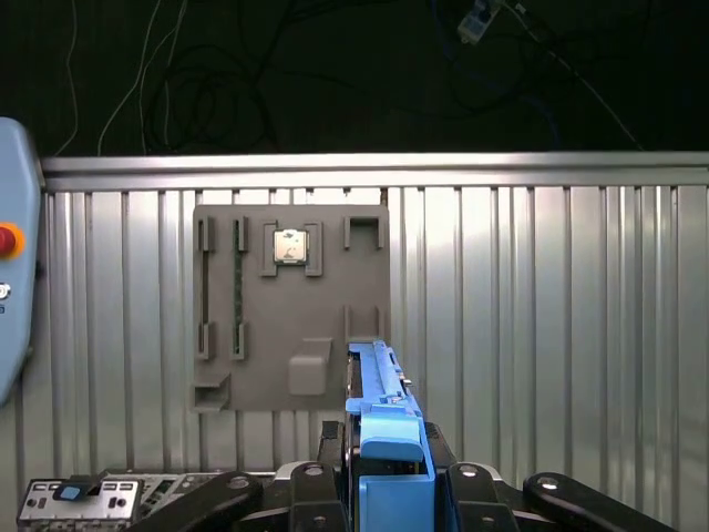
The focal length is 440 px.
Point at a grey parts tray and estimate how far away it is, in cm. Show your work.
Location: (291, 277)
Edge pixels: (291, 206), (291, 409)
Size in the image = 409 - 206 = 203 px
Real size ≈ 21.6 cm
Depth = focal length × real size / size in the image = 440 × 21.6 / 203 = 46.8 cm
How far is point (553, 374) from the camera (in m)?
0.478
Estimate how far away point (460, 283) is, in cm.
47.6
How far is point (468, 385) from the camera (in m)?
0.477
